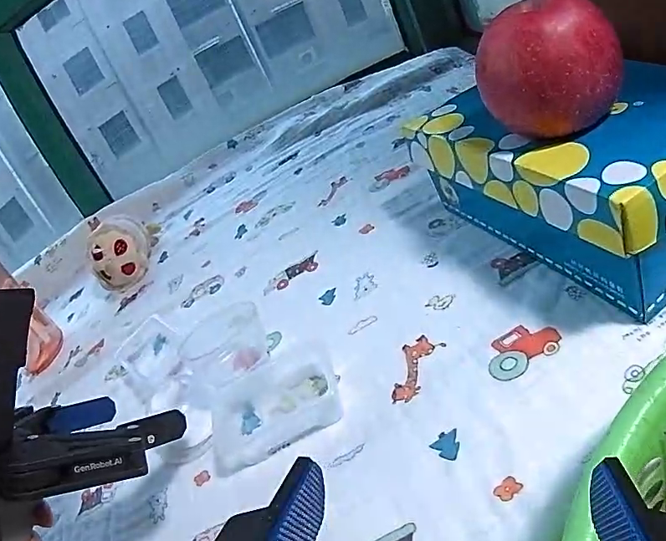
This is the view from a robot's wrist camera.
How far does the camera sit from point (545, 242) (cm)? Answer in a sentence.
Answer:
Relative to the camera, point (545, 242) sits at a depth of 29.5 centimeters.
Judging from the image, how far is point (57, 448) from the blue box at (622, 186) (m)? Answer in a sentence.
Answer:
Taking depth into account, point (57, 448) and the blue box at (622, 186) are 0.298 meters apart.
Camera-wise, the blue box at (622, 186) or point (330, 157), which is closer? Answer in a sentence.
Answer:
Between the blue box at (622, 186) and point (330, 157), the one closer to the camera is the blue box at (622, 186).
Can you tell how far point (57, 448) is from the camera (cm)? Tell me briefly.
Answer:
The range from the camera to point (57, 448) is 22.2 centimeters.
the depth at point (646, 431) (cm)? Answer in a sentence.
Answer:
The estimated depth of point (646, 431) from the camera is 15.2 centimeters.
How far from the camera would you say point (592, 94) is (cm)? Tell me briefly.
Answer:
The distance between the lens and point (592, 94) is 23.7 centimeters.
